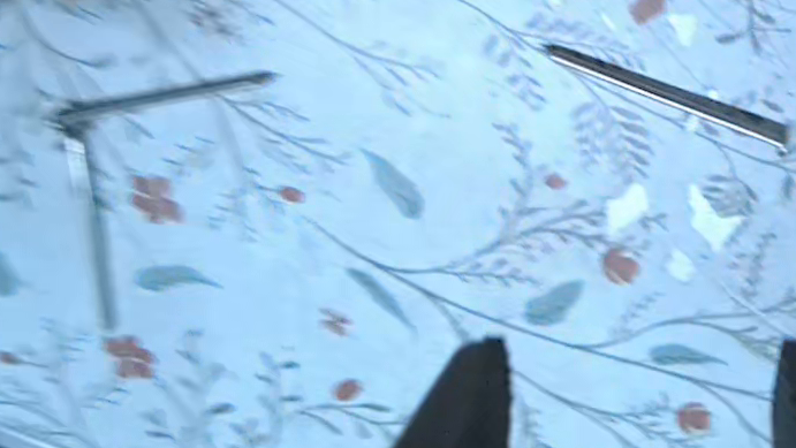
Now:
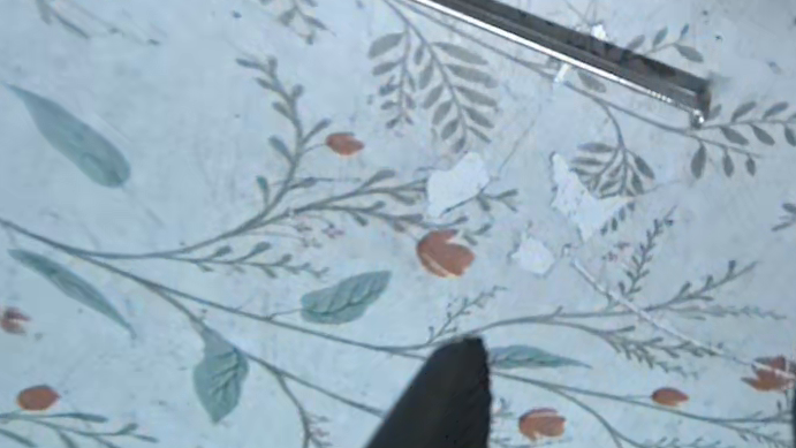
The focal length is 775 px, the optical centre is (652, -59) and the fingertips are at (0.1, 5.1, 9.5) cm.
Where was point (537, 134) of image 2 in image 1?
[677, 170]
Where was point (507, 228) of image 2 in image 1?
[661, 243]
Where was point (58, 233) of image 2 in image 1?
[376, 254]
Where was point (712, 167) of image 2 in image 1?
out of view
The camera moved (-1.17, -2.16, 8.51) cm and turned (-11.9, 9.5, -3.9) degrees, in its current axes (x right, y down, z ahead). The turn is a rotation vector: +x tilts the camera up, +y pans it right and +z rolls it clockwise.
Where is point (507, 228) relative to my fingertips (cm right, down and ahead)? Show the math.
Match in image 1: (661, 243)
Lens distortion: small
Corrected for the turn = (661, 243) rotated by (11.9, -9.5, 3.9) degrees = (520, 67)
Disparity in y = 67 − 228 = -161 px
Pixels from centre = 67 − (-59) = 126 px
Depth = (focal length × move down − pixels from centre × move ahead) ÷ disparity = (775 × (-2.16) − 126 × 8.51) ÷ (-161) = (-1674 − 1072.26) ÷ (-161) = -2746.26 ÷ (-161) = 17.1 cm
Right of the camera ≈ -3.2 cm
Down from the camera ≈ 5.9 cm
From the fingertips = (right, down, depth) − fingertips = (-3.2, 5.9, 17.1) − (0.1, 5.1, 9.5) = (-3.3, 0.8, 7.6) cm
Is that point where the fingertips would close? no
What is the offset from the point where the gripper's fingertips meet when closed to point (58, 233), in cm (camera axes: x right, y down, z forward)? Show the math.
Match in image 1: (376, 254)
Lens distortion: small
Corrected for the turn = (376, 254) rotated by (11.9, -9.5, 3.9) degrees = (226, 71)
Disparity in x = 226 − 58 = 168 px
Pixels from centre = 226 − 652 = -426 px
Depth = (focal length × move right − pixels from centre × move ahead) ÷ disparity = (775 × (-1.17) − (-426) × 8.51) ÷ 168 = (-906.75 − (-3625.26)) ÷ 168 = 2718.51 ÷ 168 = 16.2 cm
Right of the camera ≈ -12.4 cm
Down from the camera ≈ 5.7 cm
From the fingertips = (right, down, depth) − fingertips = (-12.4, 5.7, 16.2) − (0.1, 5.1, 9.5) = (-12.5, 0.6, 6.7) cm
Is that point where the fingertips would close? no
